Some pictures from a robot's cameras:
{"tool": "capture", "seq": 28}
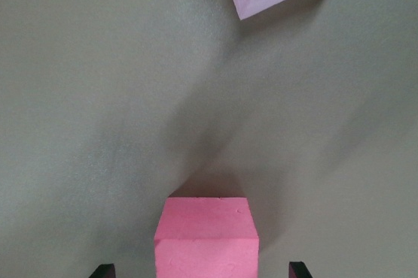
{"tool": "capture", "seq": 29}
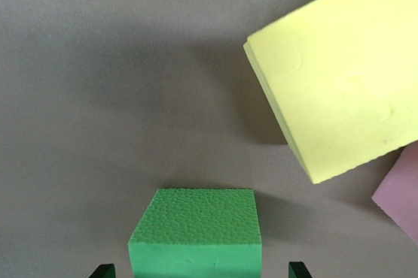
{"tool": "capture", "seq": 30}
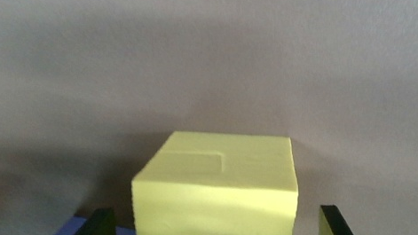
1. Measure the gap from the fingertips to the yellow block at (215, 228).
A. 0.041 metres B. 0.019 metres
A
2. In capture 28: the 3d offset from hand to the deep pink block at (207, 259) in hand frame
Right: 0.003 metres, then up: 0.009 metres, then back: 0.009 metres
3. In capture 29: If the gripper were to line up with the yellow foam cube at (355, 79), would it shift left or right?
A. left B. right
B
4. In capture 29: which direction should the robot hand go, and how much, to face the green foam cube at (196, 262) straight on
Left: 0.001 metres, then up: 0.019 metres
